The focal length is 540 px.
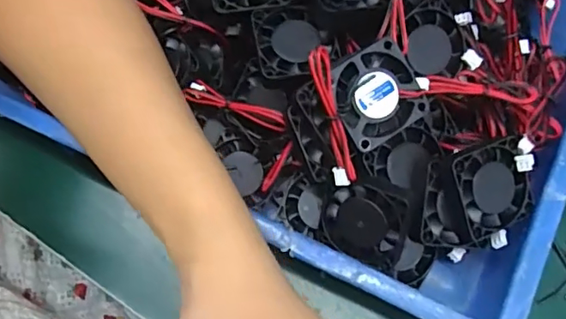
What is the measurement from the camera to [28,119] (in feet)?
0.94

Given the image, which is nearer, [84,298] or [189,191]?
[189,191]

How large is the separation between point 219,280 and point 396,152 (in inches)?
4.38

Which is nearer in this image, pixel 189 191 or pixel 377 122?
pixel 189 191

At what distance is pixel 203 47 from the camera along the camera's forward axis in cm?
31.4

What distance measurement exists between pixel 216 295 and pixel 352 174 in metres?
0.08

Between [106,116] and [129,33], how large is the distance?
49 millimetres

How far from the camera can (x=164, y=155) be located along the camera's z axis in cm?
21.7

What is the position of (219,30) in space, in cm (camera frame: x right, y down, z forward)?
(-3.6, -7.3, 30.3)

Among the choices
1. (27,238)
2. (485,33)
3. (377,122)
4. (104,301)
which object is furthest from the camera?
(104,301)

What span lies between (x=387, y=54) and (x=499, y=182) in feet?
0.26

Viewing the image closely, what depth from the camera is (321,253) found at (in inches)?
9.92

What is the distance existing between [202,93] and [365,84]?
0.09 metres

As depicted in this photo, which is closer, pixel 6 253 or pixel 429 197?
pixel 429 197

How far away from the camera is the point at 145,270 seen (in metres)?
0.30

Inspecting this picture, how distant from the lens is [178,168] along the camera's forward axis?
21.5 cm

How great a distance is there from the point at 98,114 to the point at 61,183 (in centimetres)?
11.5

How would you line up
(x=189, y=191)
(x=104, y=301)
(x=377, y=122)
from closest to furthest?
(x=189, y=191)
(x=377, y=122)
(x=104, y=301)

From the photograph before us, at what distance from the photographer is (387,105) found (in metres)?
0.24

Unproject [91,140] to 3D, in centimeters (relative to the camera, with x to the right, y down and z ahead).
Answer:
(-8.9, -0.9, 25.0)

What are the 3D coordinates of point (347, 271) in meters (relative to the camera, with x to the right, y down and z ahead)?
(0.030, 0.052, 0.250)

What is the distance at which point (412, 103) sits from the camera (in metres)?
0.24
